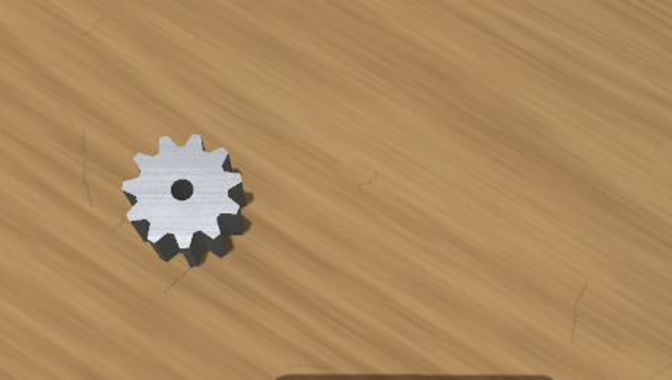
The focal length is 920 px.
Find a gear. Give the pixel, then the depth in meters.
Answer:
(193, 214), 0.222 meters

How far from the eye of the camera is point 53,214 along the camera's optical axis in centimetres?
24.4

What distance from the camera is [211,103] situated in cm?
25.4

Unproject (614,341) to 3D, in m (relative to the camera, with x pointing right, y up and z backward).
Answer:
(0.072, -0.039, -0.240)

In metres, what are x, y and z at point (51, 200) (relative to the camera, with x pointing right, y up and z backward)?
(-0.076, -0.003, -0.245)

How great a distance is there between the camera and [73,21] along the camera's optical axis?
10.22 inches

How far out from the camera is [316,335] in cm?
23.7

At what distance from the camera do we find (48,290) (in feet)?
0.780

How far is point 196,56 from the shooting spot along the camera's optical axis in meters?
0.258

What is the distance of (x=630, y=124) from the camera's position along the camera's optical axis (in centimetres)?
25.7

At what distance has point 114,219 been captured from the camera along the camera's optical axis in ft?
0.800

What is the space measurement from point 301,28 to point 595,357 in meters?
0.120
